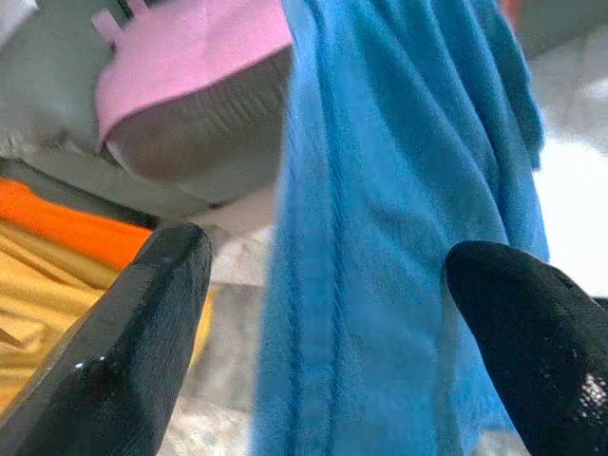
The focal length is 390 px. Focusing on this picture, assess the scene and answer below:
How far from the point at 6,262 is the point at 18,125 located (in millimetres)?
384

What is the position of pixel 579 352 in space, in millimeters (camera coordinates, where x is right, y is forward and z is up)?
(43, 59, -19)

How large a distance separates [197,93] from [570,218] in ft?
2.443

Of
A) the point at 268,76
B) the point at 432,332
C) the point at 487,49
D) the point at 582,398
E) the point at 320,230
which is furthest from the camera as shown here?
the point at 268,76

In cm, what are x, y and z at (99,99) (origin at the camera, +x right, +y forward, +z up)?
(-43.3, 79.4, 27.2)

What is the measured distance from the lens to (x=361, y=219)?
8.3 cm

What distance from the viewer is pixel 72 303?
0.547 meters

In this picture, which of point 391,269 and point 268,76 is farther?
point 268,76

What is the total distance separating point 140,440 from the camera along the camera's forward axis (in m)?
0.064

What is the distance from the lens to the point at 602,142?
0.761 m

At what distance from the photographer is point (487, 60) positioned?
0.401ft

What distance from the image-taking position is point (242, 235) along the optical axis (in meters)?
1.055

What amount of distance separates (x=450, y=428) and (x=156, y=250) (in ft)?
0.288

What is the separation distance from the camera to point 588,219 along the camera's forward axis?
0.713 meters

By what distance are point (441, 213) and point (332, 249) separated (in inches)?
1.74

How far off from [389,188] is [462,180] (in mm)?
32

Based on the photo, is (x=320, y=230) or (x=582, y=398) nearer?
(x=582, y=398)

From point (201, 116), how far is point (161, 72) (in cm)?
12.8

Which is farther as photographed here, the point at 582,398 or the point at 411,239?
the point at 411,239

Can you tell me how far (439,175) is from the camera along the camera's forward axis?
10.7 cm

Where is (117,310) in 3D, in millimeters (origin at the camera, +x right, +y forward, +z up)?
(-32, 64, -14)

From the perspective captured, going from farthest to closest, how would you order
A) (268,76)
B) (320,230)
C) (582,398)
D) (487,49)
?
(268,76)
(487,49)
(320,230)
(582,398)

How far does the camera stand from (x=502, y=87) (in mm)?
127
